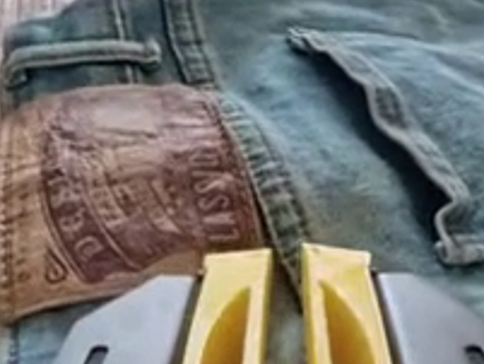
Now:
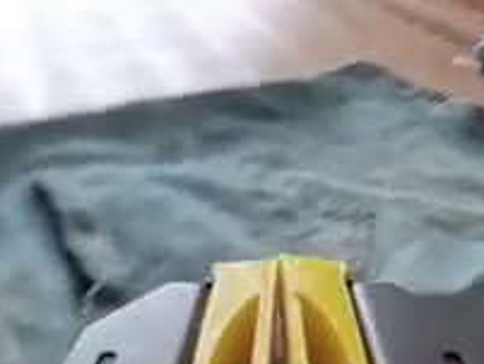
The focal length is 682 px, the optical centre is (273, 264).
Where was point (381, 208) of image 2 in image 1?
out of view
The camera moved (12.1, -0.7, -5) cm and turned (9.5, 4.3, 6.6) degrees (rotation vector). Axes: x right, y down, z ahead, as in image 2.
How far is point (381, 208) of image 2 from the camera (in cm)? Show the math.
Same point in image 1: out of view, so can't triangulate
Depth ≈ 43.4 cm
